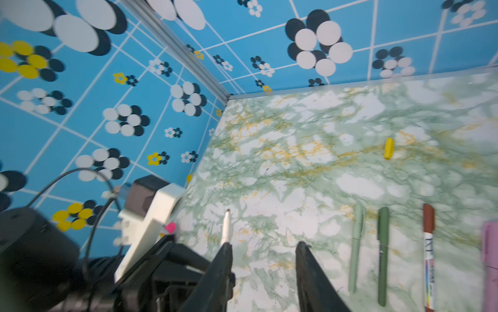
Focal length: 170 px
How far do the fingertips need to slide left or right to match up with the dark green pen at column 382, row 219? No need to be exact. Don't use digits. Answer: two hundred eight millimetres right
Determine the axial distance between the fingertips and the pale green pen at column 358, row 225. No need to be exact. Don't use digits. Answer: one hundred sixty-one millimetres
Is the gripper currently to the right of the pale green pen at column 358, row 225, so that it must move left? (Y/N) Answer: N
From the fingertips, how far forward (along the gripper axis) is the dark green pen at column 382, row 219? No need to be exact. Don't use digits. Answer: one hundred fifty-five millimetres
